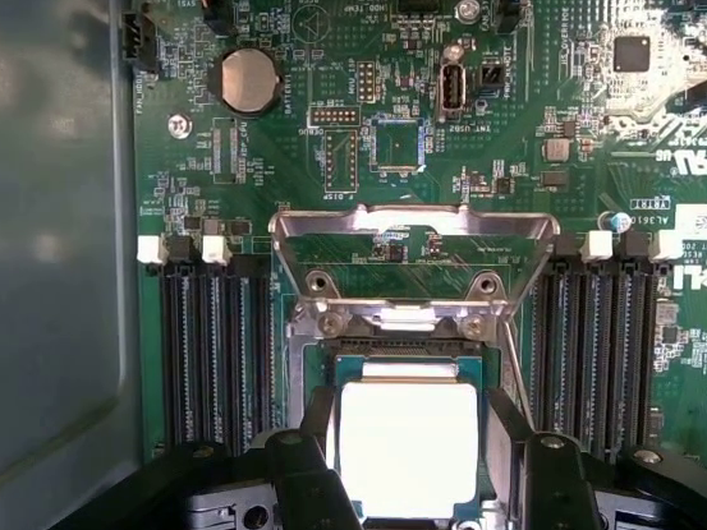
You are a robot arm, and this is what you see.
The photo places the small square silver-topped cpu at 409,451 at a depth of 0.140 m.
Pixel 87,479 is at a depth of 0.152 m.
From the lens, the green circuit board at 278,151 is about 0.166 m away.
Looking through the camera, pixel 163,111 is about 0.168 m away.
The green circuit board at 278,151 and the small square silver-topped cpu at 409,451 are 0.102 m apart.
Along the camera's viewing axis, pixel 425,295 is 0.166 m out.
Pixel 102,101 lies at roughly 0.157 m from the camera.
